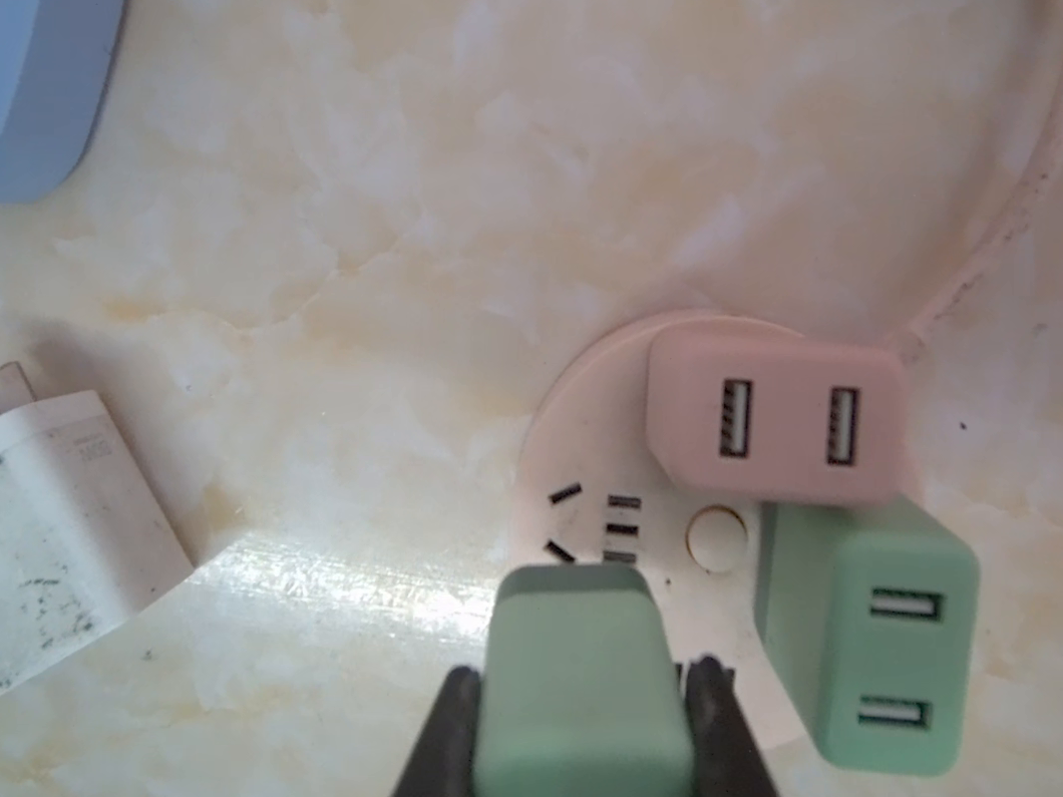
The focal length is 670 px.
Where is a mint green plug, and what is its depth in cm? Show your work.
Pixel: (587, 777)
Edge pixels: (475, 742), (691, 742)
Apparent span = 691 - 475 = 216 px
True span: about 2.5 cm
Distance from the camera = focal length * true span / apparent span = 670 * 2.5 / 216 = 7.8 cm
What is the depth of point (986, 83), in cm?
18.3
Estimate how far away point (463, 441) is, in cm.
19.1
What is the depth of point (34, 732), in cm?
19.7
